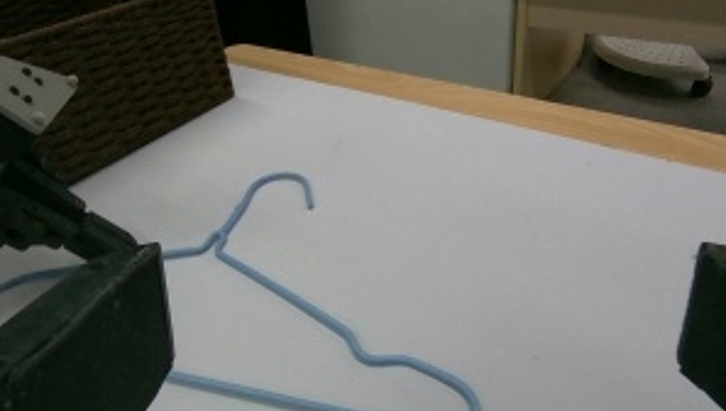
Of the point at (673, 155) and the point at (343, 121), the one nearer the lens is the point at (673, 155).
The point at (1, 177) appears at a camera distance of 0.31 meters.
The range from the camera to the point at (301, 275) is 0.34 meters.
The distance between the camera and the point at (45, 138) comes out to 0.44 meters.
Relative to the camera, the point at (575, 187) sits at a depth of 0.38 meters.
The range from the camera to the point at (213, 81) is 0.55 meters.
